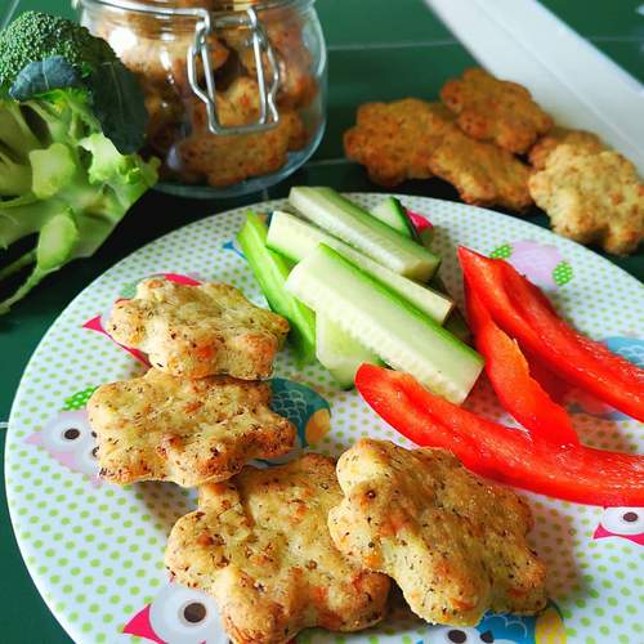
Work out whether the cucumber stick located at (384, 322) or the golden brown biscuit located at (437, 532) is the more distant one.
the cucumber stick
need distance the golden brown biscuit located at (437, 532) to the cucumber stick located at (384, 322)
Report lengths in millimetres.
about 87 mm
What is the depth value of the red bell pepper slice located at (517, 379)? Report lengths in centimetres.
about 38.0 cm
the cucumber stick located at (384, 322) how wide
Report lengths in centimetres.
about 1.8 cm
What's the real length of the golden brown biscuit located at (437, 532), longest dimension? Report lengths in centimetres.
about 6.1 cm
